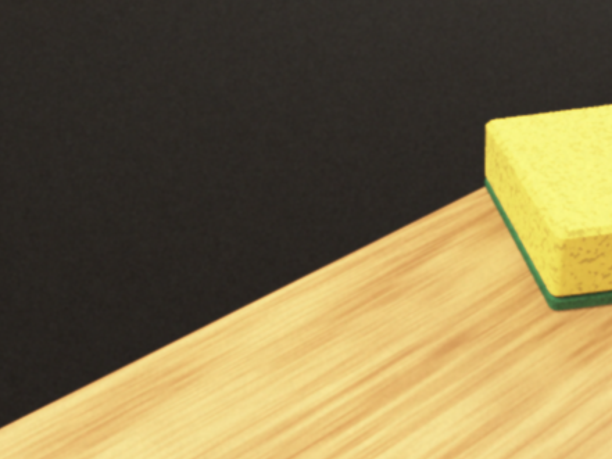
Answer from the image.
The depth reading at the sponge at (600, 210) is 0.25 meters.
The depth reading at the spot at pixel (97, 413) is 0.25 meters.
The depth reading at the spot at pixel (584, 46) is 0.90 meters.
